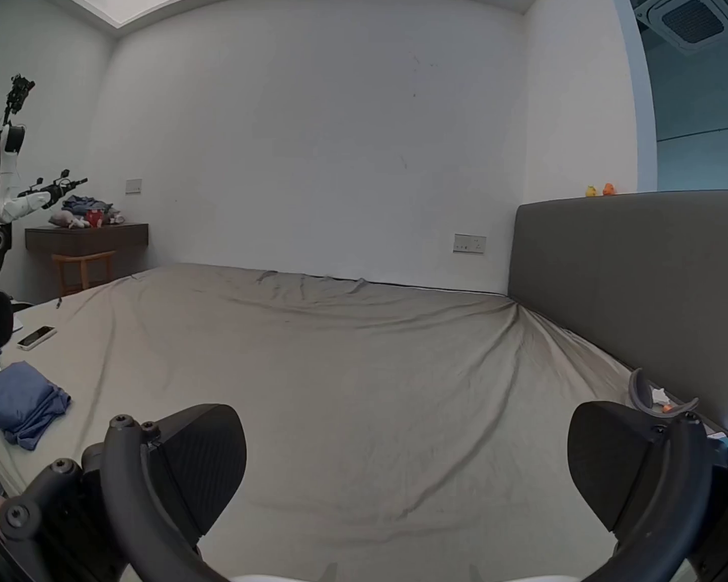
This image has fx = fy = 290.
<question>Is distance camera to point (263, 215) smaller than 2 meters? Return JSON.</question>
<answer>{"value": true}</answer>
<question>Point (480, 170): less than 2 meters from camera? Return JSON.</question>
<answer>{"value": true}</answer>
<question>So how far away from us is point (271, 189) in this picture, in m? Return JSON.</question>
<answer>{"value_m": 1.44}</answer>
<question>Is point (274, 317) at a shallower depth than point (540, 149)? Return JSON.</question>
<answer>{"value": true}</answer>
